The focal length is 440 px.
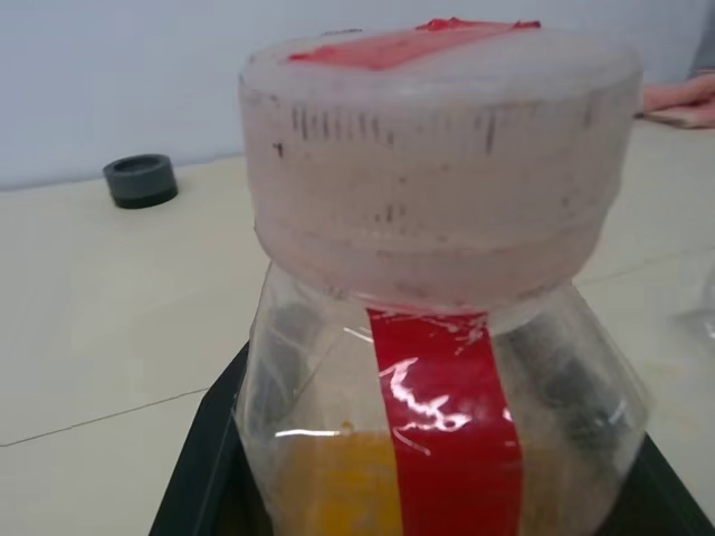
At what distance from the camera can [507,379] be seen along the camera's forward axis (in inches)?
2.98

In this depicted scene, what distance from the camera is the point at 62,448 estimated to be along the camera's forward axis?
0.209 m

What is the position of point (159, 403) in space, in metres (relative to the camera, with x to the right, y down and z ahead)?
(-0.102, 0.069, 0.228)

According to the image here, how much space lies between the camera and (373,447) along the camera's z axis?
69 mm

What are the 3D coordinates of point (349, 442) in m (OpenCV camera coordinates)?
(-0.001, 0.027, 0.070)

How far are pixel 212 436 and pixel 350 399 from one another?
0.080ft

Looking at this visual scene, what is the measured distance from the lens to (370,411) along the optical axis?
76 millimetres

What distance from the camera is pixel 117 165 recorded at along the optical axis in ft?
1.500

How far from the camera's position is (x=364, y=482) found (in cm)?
6.7

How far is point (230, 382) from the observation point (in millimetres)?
85

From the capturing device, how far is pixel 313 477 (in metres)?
0.068

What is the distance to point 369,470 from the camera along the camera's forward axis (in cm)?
6.8

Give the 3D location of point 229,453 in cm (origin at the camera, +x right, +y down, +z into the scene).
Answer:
(-1.9, 2.8, 6.7)
